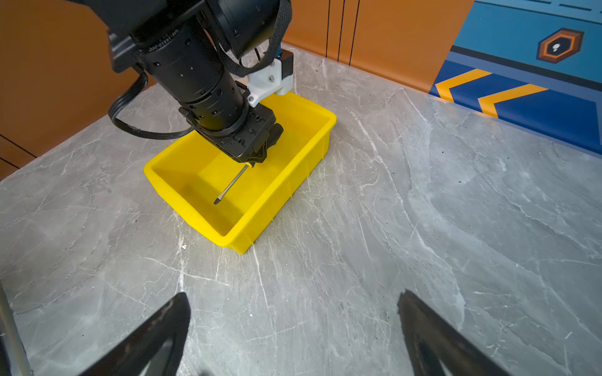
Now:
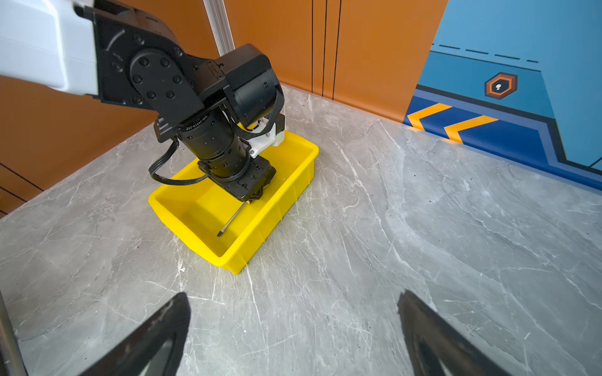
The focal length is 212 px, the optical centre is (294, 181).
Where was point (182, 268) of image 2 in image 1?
[183, 245]
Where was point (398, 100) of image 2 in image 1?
[427, 65]
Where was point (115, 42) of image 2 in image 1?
moved
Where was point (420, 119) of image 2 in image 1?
[451, 89]
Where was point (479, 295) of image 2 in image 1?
[514, 288]
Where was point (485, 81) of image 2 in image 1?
[540, 40]
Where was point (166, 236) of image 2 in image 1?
[165, 210]
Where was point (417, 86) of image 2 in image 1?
[452, 48]
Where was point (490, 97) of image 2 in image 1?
[542, 61]
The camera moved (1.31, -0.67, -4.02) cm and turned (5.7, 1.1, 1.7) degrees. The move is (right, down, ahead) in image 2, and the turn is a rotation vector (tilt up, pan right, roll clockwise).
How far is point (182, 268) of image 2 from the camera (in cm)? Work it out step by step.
In image 1: (183, 245)
Lens distortion: small
With the camera's turn undone = (183, 245) rotated by (-5.7, -1.1, -1.7) degrees = (176, 273)
Parallax in x = 176 - 182 = -6 px, too small to triangulate
Depth by eye: about 34.0 cm
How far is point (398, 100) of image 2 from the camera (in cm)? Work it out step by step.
In image 1: (427, 65)
Lens distortion: small, but non-square pixels can throw off triangulation
Depth by eye: about 51.3 cm
